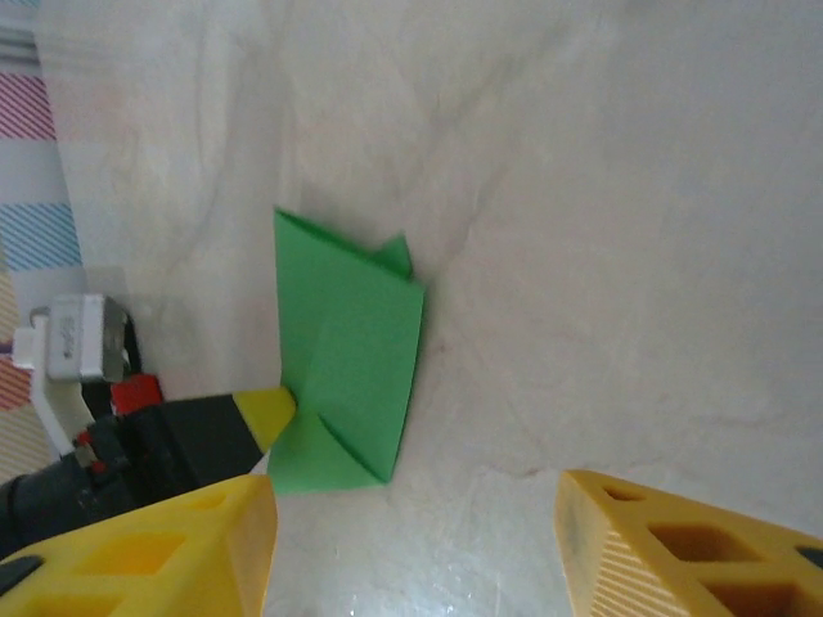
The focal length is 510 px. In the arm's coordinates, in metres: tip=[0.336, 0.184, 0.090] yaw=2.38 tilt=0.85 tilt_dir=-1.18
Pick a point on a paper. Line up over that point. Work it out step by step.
Paper: pixel (350, 301)
Spot straight below the gripper: (607, 400)
Offset right in the image ~ -0.113 m
Offset up in the image ~ 0.020 m
Image right, in the arm's axes = (cos(yaw), sin(yaw)) = (cos(2.38), sin(2.38)) = (-0.724, 0.690)
Image up, in the arm's axes = (-sin(yaw), cos(yaw)) = (-0.690, -0.724)
Move = offset right * image right + offset up * image up = -0.113 * (-0.724, 0.690) + 0.020 * (-0.690, -0.724) = (0.068, -0.092) m
Goal = tip + move = (0.336, 0.184) + (0.068, -0.092) = (0.404, 0.092) m
Distance to move = sqrt(0.068**2 + (-0.092)**2) = 0.114 m
Lined up before moving (within 0.02 m)? 0.114 >= 0.02, so no
